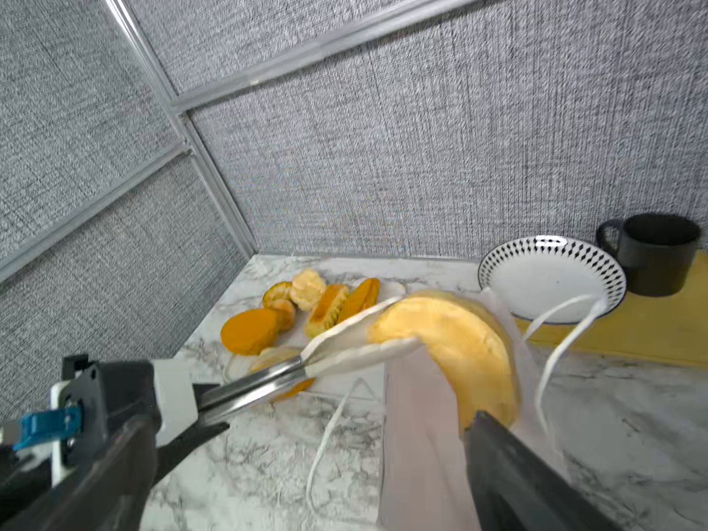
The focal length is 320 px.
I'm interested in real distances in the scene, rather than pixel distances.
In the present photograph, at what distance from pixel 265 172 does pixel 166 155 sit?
26.2 cm

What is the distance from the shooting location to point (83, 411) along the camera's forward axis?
126 millimetres

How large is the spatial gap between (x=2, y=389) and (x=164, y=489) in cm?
36.3

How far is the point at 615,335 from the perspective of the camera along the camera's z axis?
55.2cm

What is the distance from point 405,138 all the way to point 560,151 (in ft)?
0.843

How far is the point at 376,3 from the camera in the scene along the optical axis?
0.511 metres

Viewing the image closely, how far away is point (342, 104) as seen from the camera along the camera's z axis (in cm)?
64.4

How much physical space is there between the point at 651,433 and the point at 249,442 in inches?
22.77

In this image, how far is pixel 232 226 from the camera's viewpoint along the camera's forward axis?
0.972 meters

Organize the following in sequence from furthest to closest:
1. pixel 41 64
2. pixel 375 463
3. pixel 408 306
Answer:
pixel 41 64
pixel 375 463
pixel 408 306

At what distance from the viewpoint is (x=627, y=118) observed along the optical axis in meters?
0.531

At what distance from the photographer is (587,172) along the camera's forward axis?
59.4 cm

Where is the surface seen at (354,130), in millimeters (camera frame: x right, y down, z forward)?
(-5, -267, 672)

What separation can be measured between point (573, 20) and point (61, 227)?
0.934m

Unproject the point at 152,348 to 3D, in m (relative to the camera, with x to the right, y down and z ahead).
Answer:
(-0.533, 0.205, 0.774)

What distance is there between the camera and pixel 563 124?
55.7 centimetres

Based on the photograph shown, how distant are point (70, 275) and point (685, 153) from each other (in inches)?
43.68

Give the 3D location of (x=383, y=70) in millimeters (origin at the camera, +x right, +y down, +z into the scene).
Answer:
(49, -330, 581)

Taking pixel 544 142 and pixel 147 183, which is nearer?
pixel 544 142

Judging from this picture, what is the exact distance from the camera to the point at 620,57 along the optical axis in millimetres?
485

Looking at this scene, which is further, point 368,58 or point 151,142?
point 151,142

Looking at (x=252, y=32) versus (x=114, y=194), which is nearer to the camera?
(x=252, y=32)

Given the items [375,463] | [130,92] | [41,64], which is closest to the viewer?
[375,463]
